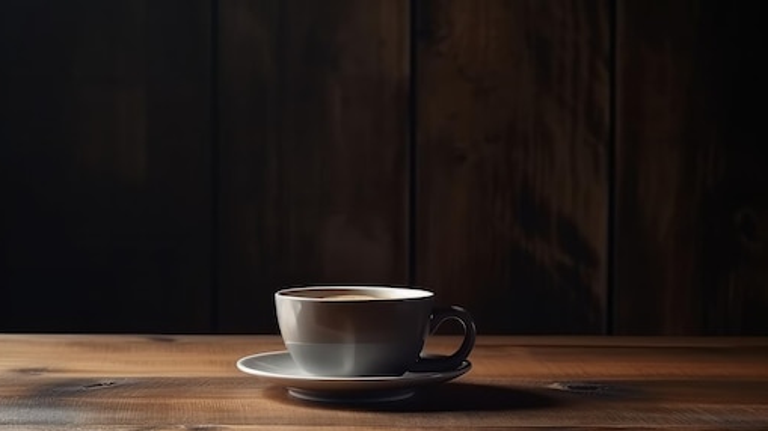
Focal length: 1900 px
Question: Tell me the distance from the viewpoint to the cup rim.
A) 257.0 centimetres
B) 125.5 centimetres
C) 61.3 centimetres
Answer: B

Question: what depth is the spot at pixel (346, 366) at
A) 117.5 centimetres
B) 57.4 centimetres
Answer: A

Question: I need the actual distance from the cup handle at (463, 345) to the spot at pixel (255, 377), not the on-screen one.
A) 6.6 centimetres
B) 1.6 centimetres
C) 3.2 centimetres
D) 13.6 centimetres
Answer: D

Question: Roughly how far is the spot at pixel (356, 353) from the coffee cup at (367, 330) in the actual scene?
Answer: 1.6 centimetres

Question: please estimate depth for the saucer at (340, 385)
A) 113.9 centimetres
B) 13.9 centimetres
C) 56.5 centimetres
D) 28.0 centimetres
Answer: A

